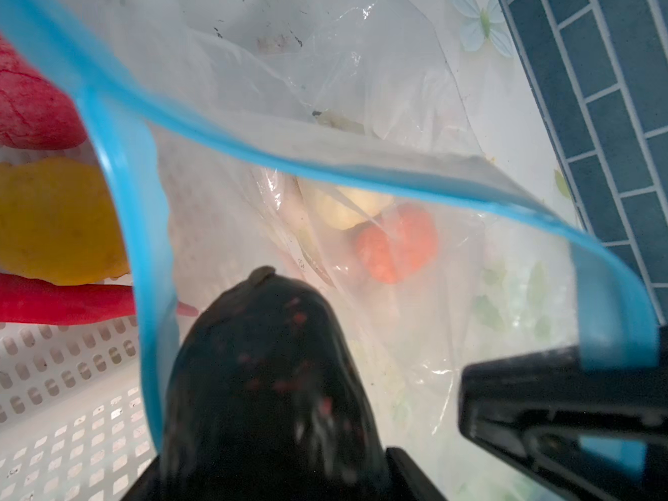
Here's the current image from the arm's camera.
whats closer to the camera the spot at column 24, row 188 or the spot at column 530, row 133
the spot at column 24, row 188

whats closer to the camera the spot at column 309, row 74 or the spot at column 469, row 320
the spot at column 309, row 74

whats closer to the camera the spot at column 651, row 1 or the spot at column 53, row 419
the spot at column 53, row 419

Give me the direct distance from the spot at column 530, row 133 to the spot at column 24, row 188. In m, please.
0.503 metres

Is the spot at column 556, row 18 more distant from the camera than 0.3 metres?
yes

